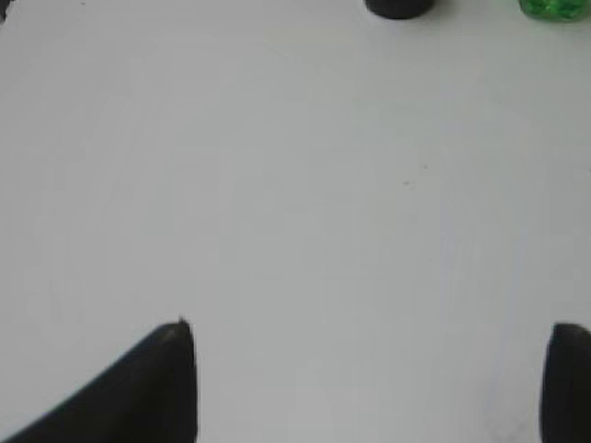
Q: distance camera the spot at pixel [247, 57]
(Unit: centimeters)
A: Around 52.3 centimeters.
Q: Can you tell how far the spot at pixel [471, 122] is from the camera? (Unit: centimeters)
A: Roughly 45.1 centimeters.
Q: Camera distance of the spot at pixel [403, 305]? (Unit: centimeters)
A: Estimated at 37.3 centimeters.
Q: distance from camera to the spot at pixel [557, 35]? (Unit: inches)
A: I'd estimate 19.4 inches.
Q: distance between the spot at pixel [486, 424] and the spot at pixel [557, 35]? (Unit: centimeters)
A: About 30.8 centimeters, straight-line.
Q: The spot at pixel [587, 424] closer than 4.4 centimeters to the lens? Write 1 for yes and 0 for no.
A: 0
